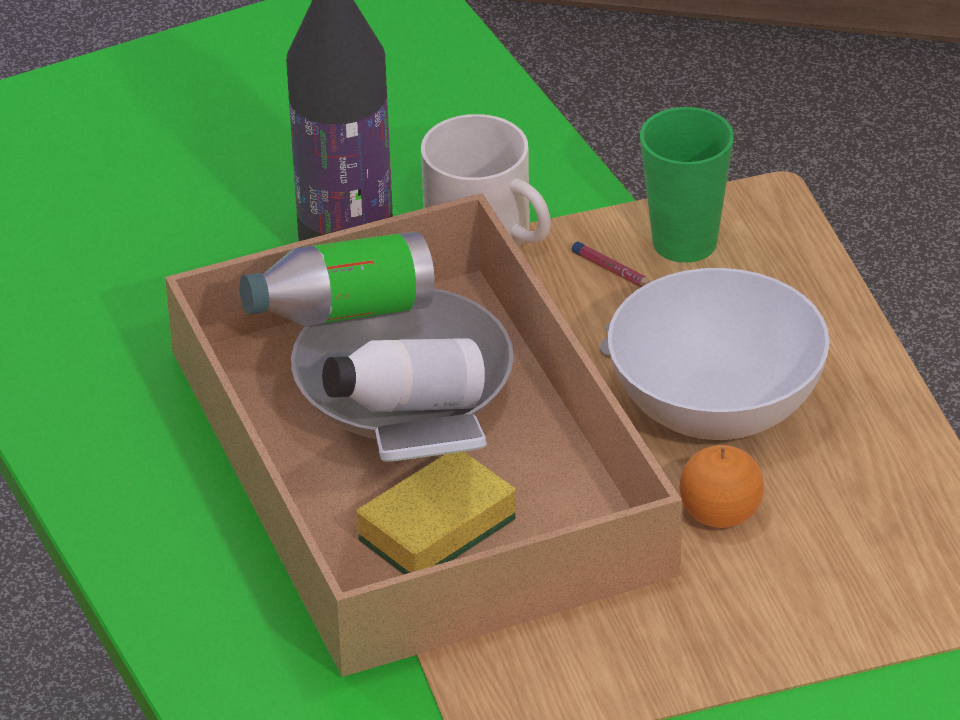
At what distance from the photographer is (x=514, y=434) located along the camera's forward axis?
2838 millimetres

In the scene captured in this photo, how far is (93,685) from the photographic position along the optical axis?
3779 mm

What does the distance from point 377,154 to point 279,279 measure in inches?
6.31

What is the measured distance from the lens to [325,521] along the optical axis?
2.771 m

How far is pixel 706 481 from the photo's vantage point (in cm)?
272.6

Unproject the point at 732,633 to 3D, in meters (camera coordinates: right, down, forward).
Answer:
(0.179, 0.194, 2.679)

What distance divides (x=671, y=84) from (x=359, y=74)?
167.8cm

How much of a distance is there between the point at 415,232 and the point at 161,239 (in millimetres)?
262

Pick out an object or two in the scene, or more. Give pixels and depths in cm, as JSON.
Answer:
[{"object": "cup", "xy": [686, 180], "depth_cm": 292.6}, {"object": "mug", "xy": [485, 169], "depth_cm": 304.1}]

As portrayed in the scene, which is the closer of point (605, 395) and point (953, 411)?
point (605, 395)

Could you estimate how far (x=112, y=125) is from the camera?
3.147 meters

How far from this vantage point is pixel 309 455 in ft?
9.270

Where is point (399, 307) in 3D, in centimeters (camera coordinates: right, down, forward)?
(-6.1, -4.0, 285.7)

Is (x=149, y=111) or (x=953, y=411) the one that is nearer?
(x=149, y=111)

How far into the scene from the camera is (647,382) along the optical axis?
2864mm

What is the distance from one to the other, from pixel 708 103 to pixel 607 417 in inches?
69.17

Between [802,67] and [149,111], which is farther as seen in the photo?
[802,67]

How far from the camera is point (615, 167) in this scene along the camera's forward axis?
439.3 centimetres
